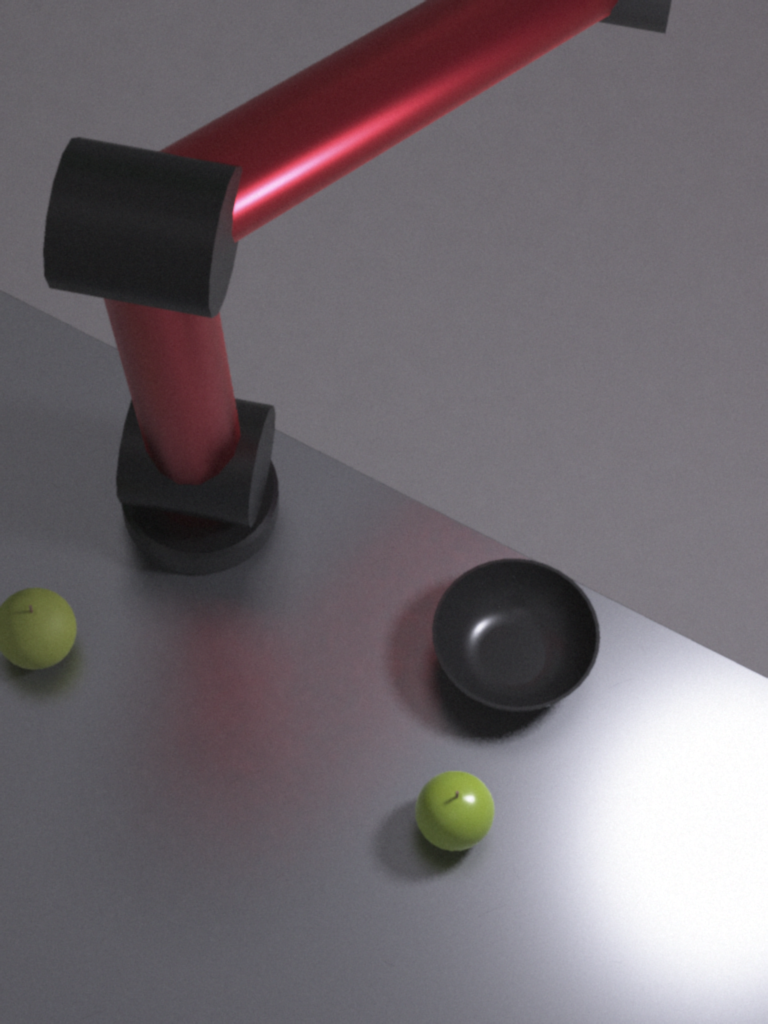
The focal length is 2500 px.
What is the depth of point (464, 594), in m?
2.09
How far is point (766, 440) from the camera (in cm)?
304.3
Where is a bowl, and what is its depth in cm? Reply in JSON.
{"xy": [516, 634], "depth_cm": 210.0}
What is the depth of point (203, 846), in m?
2.01
